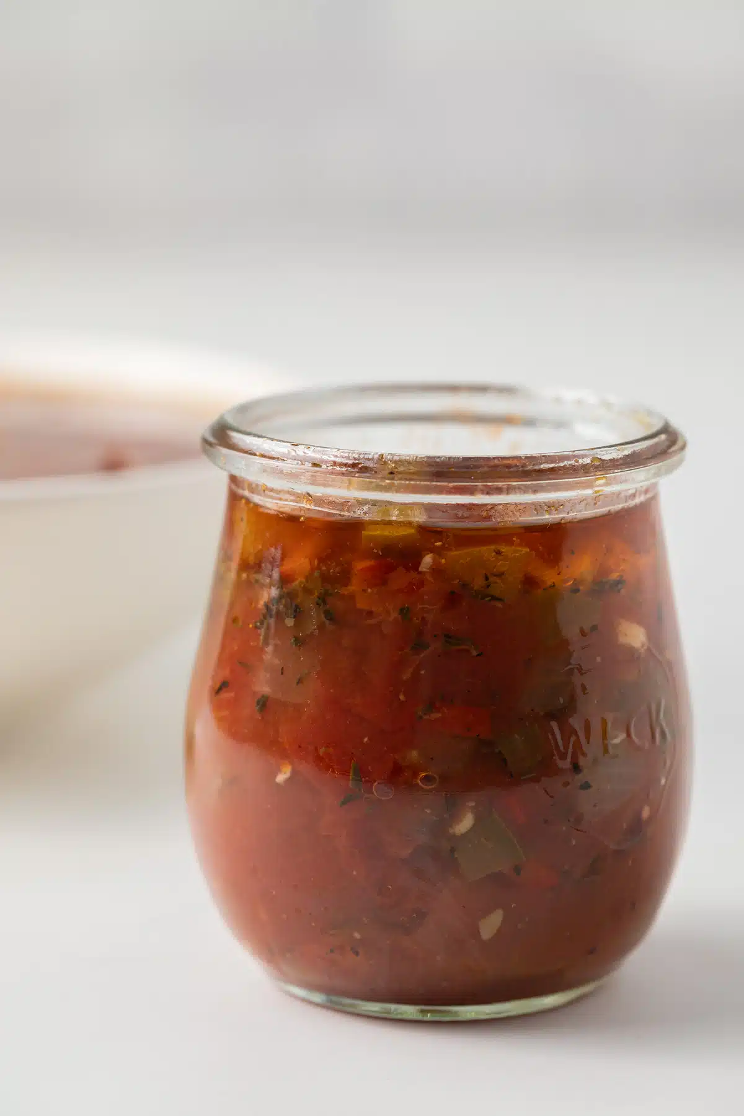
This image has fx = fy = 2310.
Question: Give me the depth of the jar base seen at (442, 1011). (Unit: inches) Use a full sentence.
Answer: In this image, the depth of the jar base seen at (442, 1011) is roughly 13.4 inches.

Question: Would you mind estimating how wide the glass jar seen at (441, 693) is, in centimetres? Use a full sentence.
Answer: The width across the glass jar seen at (441, 693) works out to 7.1 centimetres.

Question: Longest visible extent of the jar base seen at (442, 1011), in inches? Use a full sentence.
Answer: The estimated length of the jar base seen at (442, 1011) is 1.8 inches.

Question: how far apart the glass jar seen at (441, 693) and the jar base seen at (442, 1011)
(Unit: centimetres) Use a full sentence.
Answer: A string stretched from the glass jar seen at (441, 693) to the jar base seen at (442, 1011) would measure 5.1 centimetres.

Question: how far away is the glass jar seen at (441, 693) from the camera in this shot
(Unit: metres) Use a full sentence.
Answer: The range from the camera to the glass jar seen at (441, 693) is 0.322 metres.

